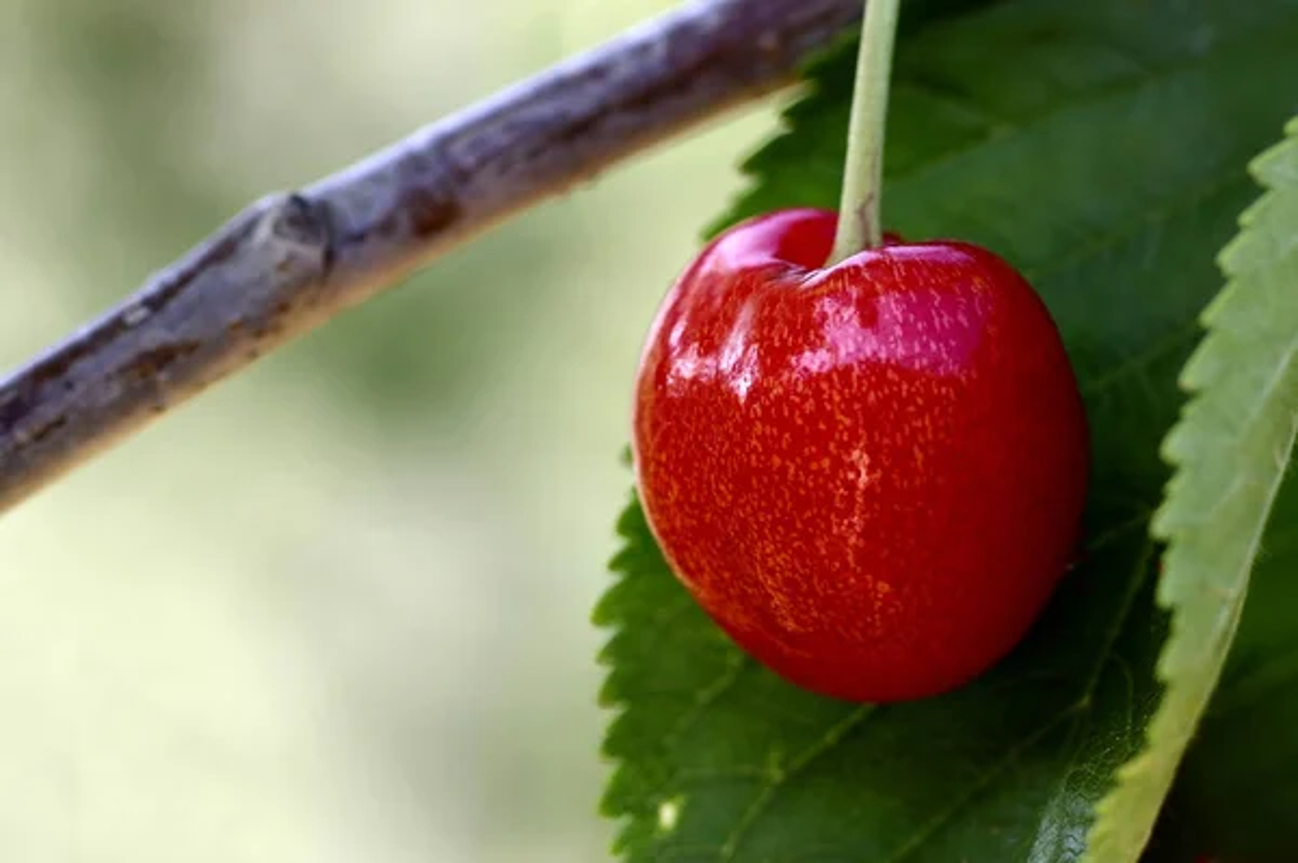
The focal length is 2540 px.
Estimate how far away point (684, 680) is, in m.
0.139
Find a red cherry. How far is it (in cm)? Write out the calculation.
Location: (859, 453)
Edge pixels: (730, 232), (985, 669)
Apparent size = √((985 − 730)² + (669 − 232)²) = 506 px
Physical size ≈ 2.4 cm
Depth = focal length × physical size ÷ apparent size = 2540 × 2.4 ÷ 506 = 12.0 cm
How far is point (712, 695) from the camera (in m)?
0.139
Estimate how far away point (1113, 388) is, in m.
0.134
